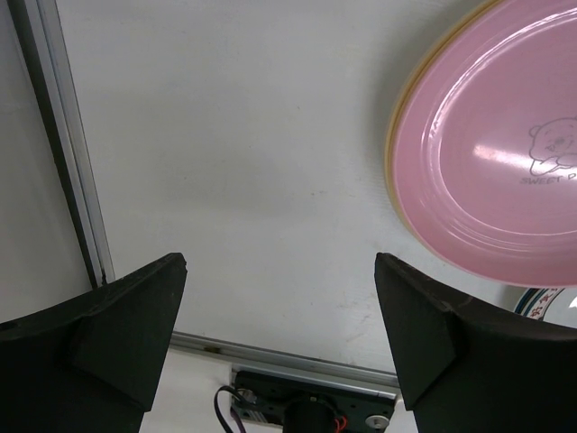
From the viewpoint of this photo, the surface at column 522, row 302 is 0.301 m away.
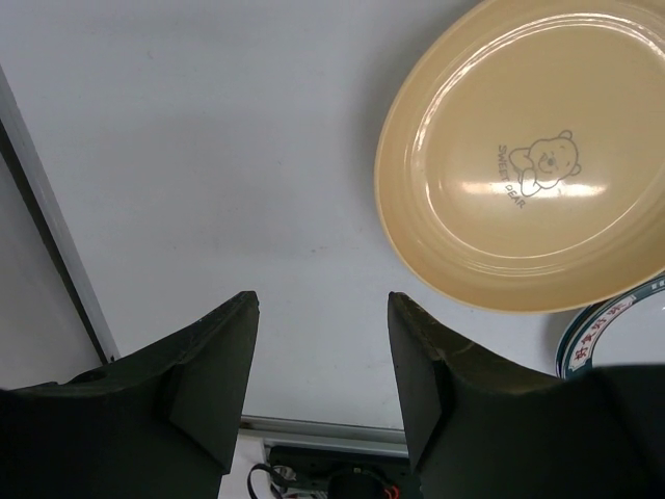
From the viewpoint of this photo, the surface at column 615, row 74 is 0.207 m away.
